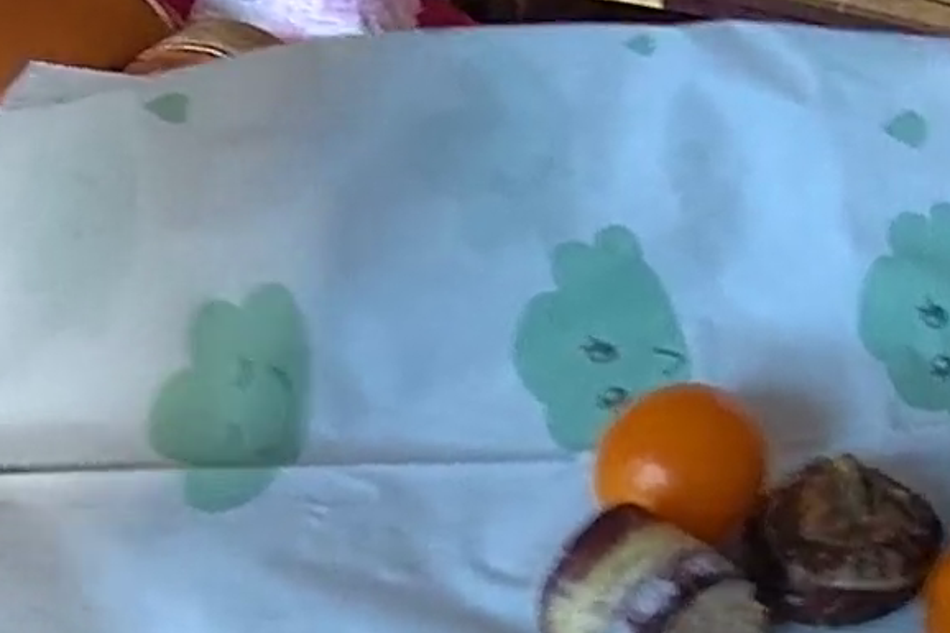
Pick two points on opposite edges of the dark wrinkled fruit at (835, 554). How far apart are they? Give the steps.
True span ≈ 3.5 cm
Edges: (796, 621), (883, 474)
Apparent span = sqrt((883 - 796)^2 + (621 - 474)^2) = 171 px
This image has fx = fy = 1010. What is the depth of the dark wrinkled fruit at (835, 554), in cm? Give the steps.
Distance = focal length * true span / apparent span = 1010 * 3.5 / 171 = 20.7 cm
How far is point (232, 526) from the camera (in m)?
0.220
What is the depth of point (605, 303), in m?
0.262
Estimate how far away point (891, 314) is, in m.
0.267
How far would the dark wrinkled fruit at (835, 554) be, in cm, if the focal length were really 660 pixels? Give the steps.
Distance = focal length * true span / apparent span = 660 * 3.5 / 171 = 13.5 cm
